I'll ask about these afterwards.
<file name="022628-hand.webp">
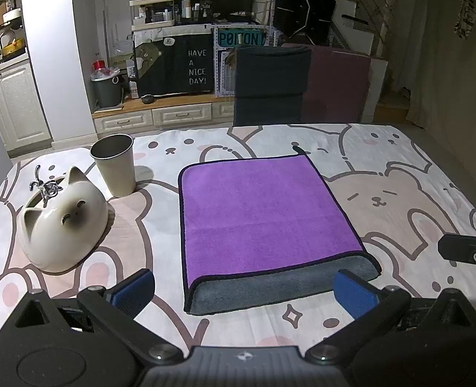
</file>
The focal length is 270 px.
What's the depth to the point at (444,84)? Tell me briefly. Approximately 2064mm.
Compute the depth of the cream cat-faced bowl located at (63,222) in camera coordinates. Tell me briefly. That's 345mm.
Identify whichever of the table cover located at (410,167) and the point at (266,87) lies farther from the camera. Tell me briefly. The point at (266,87), by depth.
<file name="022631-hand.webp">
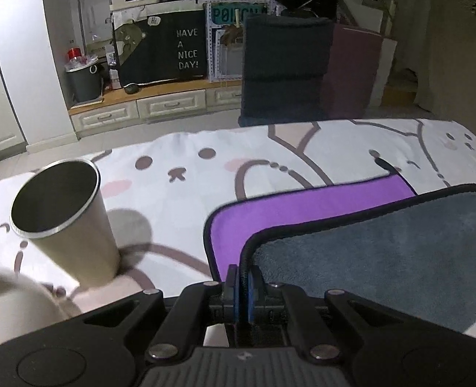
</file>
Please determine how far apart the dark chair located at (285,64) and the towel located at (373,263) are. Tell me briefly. ~946mm
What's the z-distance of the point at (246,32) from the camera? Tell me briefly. I'd say 827mm.
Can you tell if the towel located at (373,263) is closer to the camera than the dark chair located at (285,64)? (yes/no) Yes
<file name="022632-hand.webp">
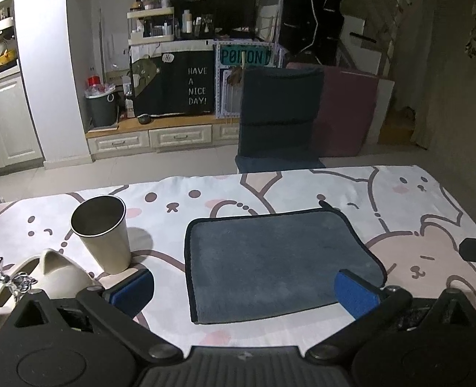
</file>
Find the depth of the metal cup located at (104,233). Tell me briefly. 317mm, roughly.
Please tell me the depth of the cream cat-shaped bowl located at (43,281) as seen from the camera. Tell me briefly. Maybe 250mm.
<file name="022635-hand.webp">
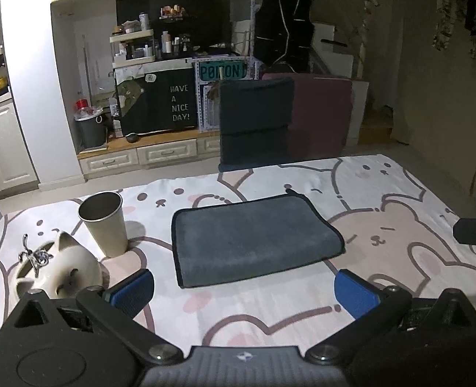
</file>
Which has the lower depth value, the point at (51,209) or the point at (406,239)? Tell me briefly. That's the point at (406,239).
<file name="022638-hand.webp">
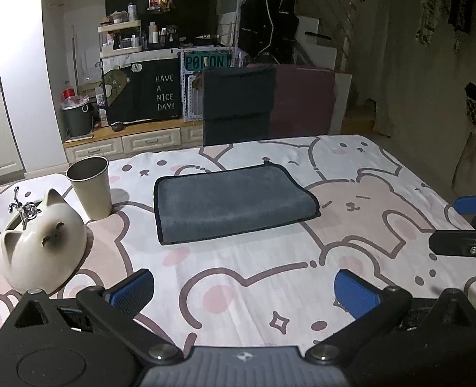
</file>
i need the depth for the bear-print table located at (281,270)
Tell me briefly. Roughly 413mm.
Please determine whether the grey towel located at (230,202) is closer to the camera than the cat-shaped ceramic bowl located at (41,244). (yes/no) No
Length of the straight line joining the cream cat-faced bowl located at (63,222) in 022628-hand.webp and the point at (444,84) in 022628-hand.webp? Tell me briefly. Around 3150mm, point to point.
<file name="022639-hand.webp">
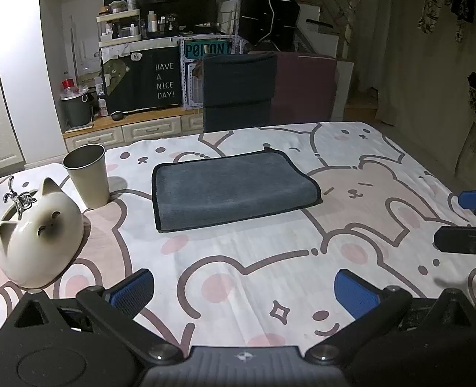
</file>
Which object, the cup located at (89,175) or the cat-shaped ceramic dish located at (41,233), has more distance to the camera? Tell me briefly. The cup, by depth.
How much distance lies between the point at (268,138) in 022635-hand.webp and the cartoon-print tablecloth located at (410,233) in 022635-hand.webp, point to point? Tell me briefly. 960mm
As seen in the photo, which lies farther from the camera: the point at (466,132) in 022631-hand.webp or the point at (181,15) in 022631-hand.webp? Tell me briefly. The point at (181,15) in 022631-hand.webp is further away.
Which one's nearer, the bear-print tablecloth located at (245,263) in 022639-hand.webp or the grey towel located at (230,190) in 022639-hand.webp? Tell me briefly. The bear-print tablecloth is closer.
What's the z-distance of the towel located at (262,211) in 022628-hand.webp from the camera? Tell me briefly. 480mm.
